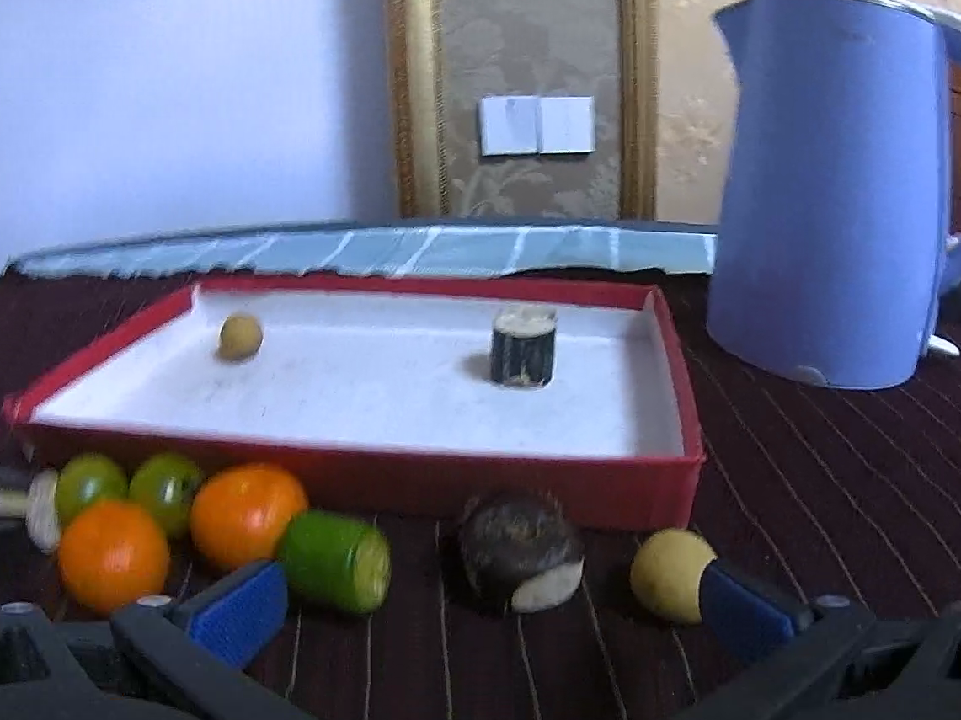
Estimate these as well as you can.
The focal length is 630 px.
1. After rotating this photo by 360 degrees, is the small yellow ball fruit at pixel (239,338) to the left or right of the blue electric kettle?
Left
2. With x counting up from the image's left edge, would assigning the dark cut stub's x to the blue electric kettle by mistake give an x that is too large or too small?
Too small
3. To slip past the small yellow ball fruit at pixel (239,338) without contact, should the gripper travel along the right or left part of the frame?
Right
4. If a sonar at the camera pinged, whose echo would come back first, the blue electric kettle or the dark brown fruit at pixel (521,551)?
The dark brown fruit
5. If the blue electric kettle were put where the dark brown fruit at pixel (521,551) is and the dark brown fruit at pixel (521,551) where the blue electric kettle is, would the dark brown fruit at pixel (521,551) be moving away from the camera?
Yes
